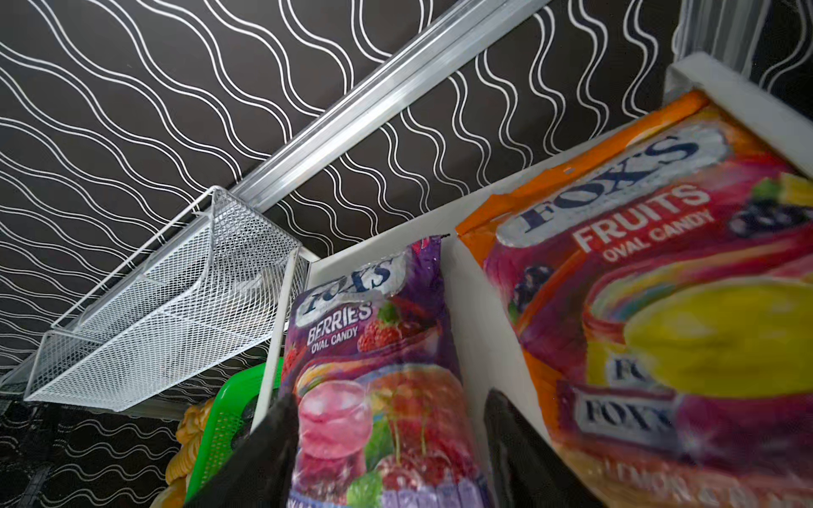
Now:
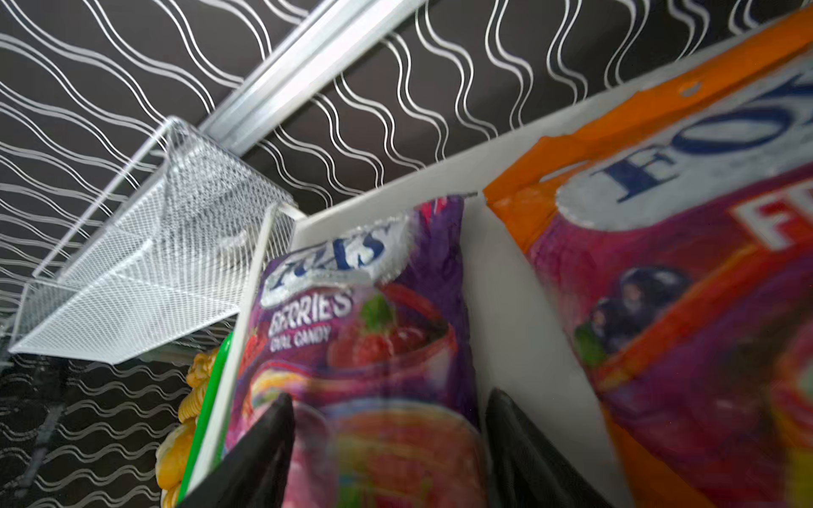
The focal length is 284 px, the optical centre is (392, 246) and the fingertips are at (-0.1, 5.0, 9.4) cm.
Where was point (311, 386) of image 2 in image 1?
[346, 367]
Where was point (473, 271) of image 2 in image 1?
[451, 285]
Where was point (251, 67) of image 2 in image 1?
[277, 148]
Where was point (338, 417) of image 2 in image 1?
[368, 380]
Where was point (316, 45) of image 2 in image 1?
[330, 134]
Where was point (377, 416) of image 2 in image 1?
[395, 375]
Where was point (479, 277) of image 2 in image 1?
[455, 288]
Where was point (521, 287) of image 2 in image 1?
[481, 290]
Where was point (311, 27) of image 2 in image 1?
[325, 121]
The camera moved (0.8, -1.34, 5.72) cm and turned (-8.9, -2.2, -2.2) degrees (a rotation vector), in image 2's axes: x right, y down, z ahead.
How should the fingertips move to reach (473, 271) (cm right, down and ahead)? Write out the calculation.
Match in image 1: (451, 285)
Lens distortion: small
Corrected for the turn = (451, 285) rotated by (8.9, 2.2, 2.2) degrees = (461, 243)
Shift in y = 243 − 271 = -28 px
Pixels from centre = 243 − 246 = -3 px
Depth = (focal length × move down − pixels from centre × move ahead) / shift = (284 × (-1.34) − (-3) × 5.72) / (-28) = (-380.56 − (-17.16)) / (-28) = -363.4 / (-28) = 13.0 cm
Right of the camera = (x − centre x) × depth / focal length = (473 − 392) × 13.0 / 284 = 3.7 cm
Down from the camera = (y − centre y) × depth / focal length = (271 − 246) × 13.0 / 284 = 1.1 cm
From the fingertips = (right, down, depth) − fingertips = (3.7, 1.1, 13.0) − (-0.1, 5.0, 9.4) = (3.8, -3.9, 3.6) cm
Is that point where the fingertips would close? no
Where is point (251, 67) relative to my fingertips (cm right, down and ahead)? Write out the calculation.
Match in image 1: (277, 148)
Lens distortion: small
Corrected for the turn = (277, 148) rotated by (8.9, 2.2, 2.2) degrees = (287, 93)
Shift in x = 287 − 251 = 36 px
Pixels from centre = 287 − 392 = -105 px
Depth = (focal length × move right − pixels from centre × move ahead) / shift = (284 × 0.8 − (-105) × 5.72) / 36 = (227.2 − (-600.6)) / 36 = 827.8 / 36 = 23.0 cm
Right of the camera ≈ -11.3 cm
Down from the camera ≈ -13.6 cm
From the fingertips = (right, down, depth) − fingertips = (-11.3, -13.6, 23.0) − (-0.1, 5.0, 9.4) = (-11.2, -18.6, 13.6) cm
Is that point where the fingertips would close? no
